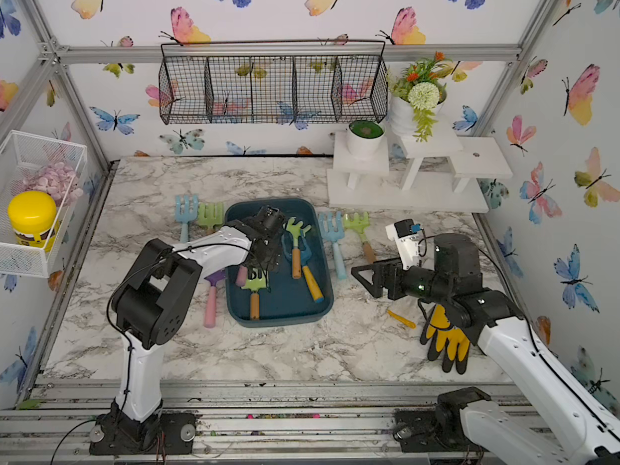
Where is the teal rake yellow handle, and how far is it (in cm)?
(317, 291), 92.7 cm
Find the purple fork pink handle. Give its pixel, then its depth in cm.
(211, 306), 91.3 cm
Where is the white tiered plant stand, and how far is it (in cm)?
(437, 173), 122.4 cm
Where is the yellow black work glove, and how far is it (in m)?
(440, 338), 0.861 m
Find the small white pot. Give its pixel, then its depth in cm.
(364, 137), 96.5 cm
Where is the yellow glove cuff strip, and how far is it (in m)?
(410, 323), 0.885 m
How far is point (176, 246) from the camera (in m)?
0.576
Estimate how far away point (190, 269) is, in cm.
52.6
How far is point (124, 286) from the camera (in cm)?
53.9
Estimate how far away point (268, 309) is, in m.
0.910
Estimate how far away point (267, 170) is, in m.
1.223
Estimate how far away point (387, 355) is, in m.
0.858
